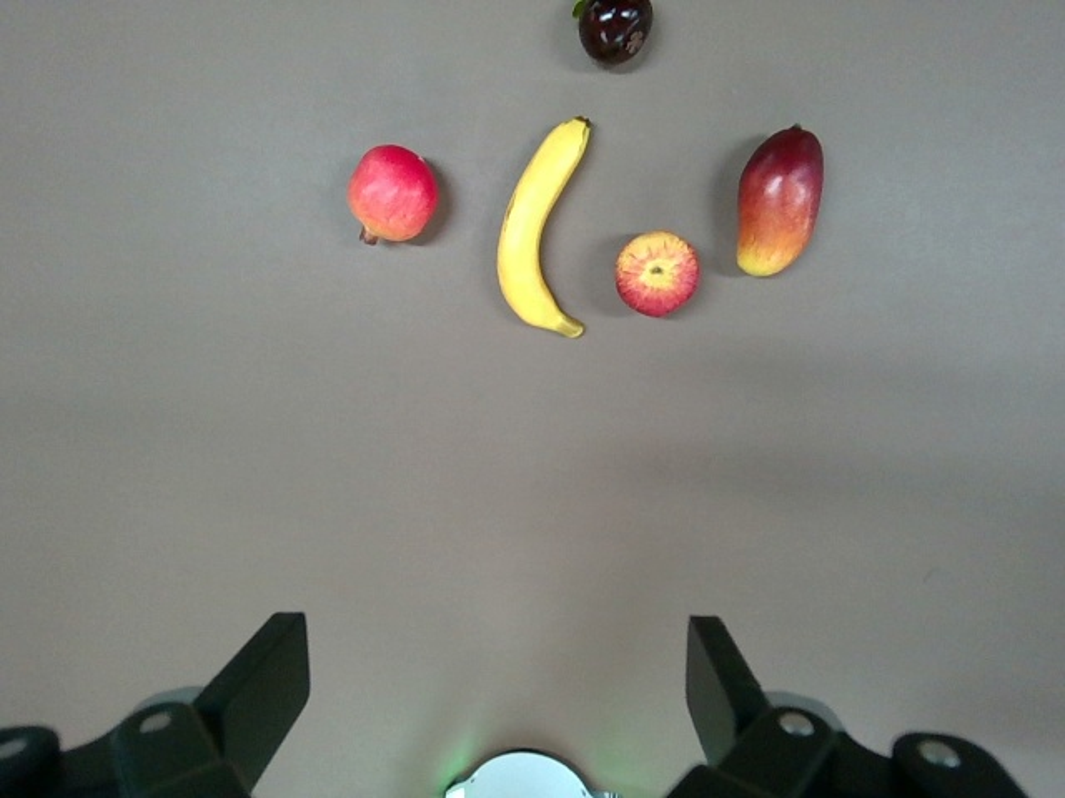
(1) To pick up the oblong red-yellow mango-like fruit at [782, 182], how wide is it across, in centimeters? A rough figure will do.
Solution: 6
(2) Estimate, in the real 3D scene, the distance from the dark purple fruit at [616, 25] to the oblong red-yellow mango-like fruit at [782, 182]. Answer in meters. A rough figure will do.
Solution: 0.18
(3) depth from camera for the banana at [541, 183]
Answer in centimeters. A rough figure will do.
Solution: 56
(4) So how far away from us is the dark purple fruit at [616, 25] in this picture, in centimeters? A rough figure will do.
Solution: 52
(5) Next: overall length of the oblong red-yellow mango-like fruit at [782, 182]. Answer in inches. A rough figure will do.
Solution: 5
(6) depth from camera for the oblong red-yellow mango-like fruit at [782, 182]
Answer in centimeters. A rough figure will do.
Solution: 52
